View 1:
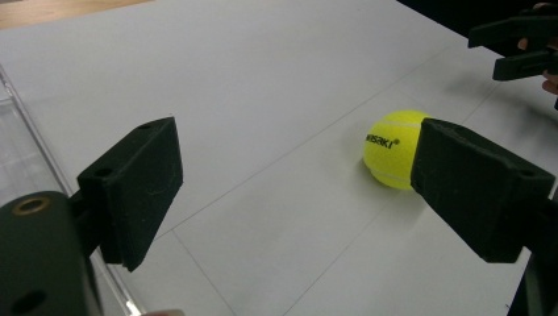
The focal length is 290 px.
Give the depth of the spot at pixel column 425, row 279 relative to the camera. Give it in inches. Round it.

8 inches

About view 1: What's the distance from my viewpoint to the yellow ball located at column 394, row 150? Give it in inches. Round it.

9 inches

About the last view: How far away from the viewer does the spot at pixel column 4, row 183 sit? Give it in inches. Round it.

8 inches

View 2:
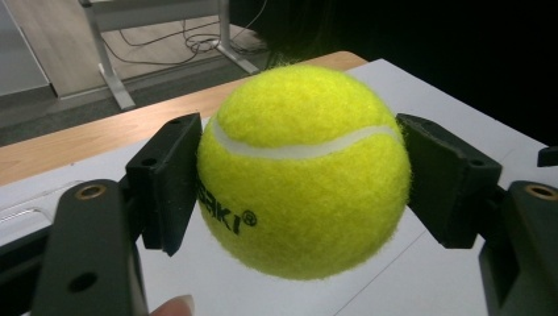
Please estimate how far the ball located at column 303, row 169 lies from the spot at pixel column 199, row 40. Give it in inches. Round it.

94 inches

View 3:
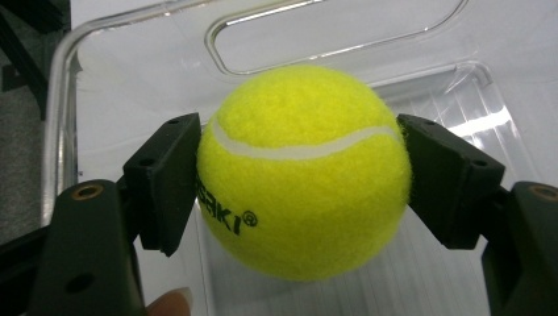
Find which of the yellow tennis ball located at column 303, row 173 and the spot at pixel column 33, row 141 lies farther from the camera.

the spot at pixel column 33, row 141

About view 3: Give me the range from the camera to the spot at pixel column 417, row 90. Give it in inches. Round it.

5 inches

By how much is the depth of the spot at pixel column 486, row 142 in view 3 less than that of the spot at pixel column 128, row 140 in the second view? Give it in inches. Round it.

11 inches

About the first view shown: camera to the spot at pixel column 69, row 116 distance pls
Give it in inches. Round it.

10 inches

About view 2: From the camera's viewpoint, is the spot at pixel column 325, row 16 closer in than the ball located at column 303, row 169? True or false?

false

